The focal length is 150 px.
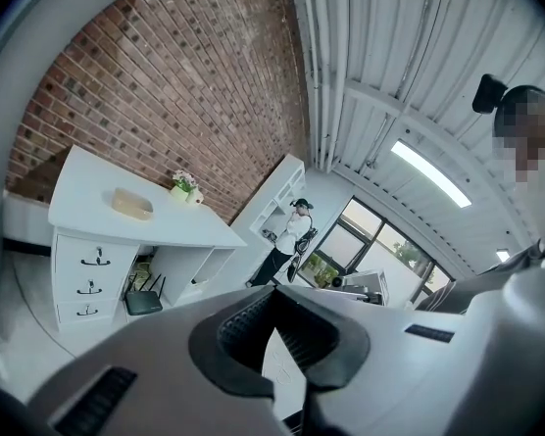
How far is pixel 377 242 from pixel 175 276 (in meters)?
3.300

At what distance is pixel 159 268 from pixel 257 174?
4.554 ft

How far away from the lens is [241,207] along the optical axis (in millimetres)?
1917

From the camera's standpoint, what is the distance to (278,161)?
75.45 inches

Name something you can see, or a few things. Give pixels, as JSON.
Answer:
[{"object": "container", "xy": [130, 203]}]

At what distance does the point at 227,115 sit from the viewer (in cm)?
94.8

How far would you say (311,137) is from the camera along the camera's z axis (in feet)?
7.146

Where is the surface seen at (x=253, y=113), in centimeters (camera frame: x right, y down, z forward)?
(-17.0, -89.9, 110.0)

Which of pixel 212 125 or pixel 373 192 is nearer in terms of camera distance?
pixel 212 125

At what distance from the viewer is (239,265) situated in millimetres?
1726

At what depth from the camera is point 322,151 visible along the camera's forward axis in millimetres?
2224

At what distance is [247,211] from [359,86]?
1.946 metres

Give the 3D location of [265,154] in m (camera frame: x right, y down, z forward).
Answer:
(-0.087, -0.728, 1.601)

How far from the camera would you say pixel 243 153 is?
1.341m

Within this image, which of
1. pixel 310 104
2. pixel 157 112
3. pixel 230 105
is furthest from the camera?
pixel 310 104

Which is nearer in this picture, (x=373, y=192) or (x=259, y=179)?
(x=259, y=179)

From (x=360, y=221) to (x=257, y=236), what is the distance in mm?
2193

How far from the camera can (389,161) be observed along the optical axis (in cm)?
179.4
